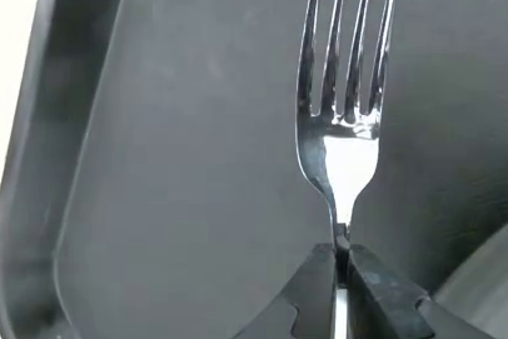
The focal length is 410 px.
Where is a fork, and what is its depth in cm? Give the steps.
Pixel: (335, 126)
Edges: (296, 113), (379, 123)
Apparent span = sqrt((379 - 296)^2 + (123 - 113)^2) = 84 px
Real span: about 2.3 cm
Depth = focal length * real span / apparent span = 410 * 2.3 / 84 = 11.2 cm
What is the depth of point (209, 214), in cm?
17.1
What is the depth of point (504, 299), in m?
0.138
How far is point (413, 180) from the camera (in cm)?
14.2
